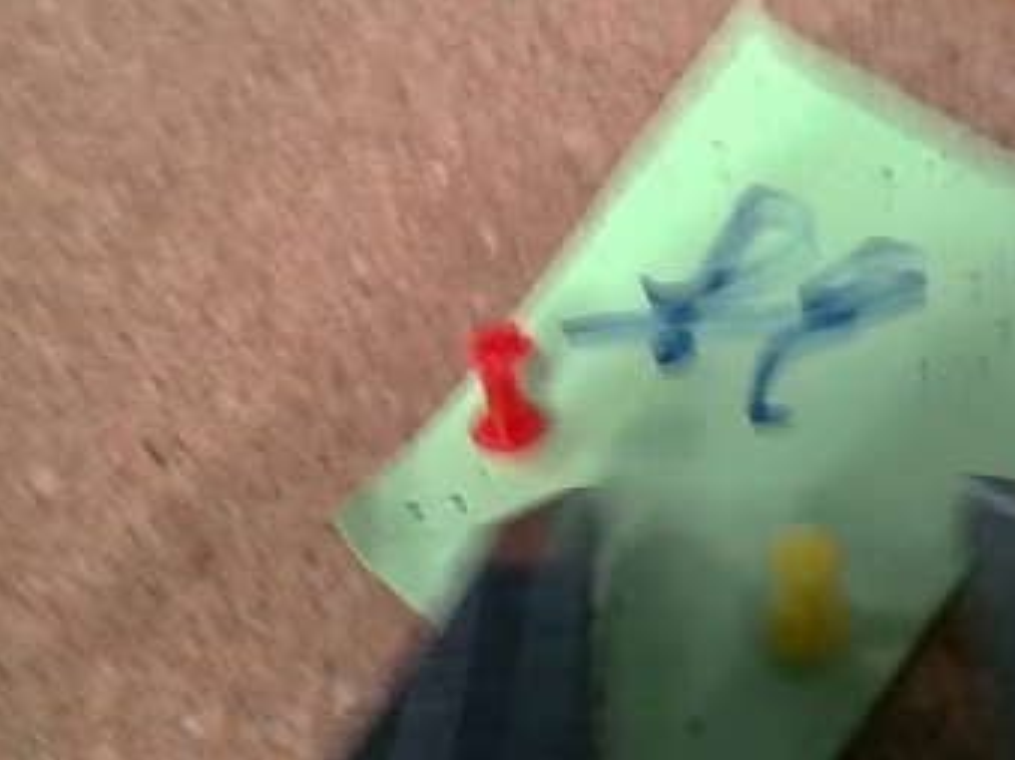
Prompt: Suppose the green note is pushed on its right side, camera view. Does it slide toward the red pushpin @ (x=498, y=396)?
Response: yes

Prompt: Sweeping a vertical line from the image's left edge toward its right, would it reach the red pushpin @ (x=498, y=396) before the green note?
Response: yes

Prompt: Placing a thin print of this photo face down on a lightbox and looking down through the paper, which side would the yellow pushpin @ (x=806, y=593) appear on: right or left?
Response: left

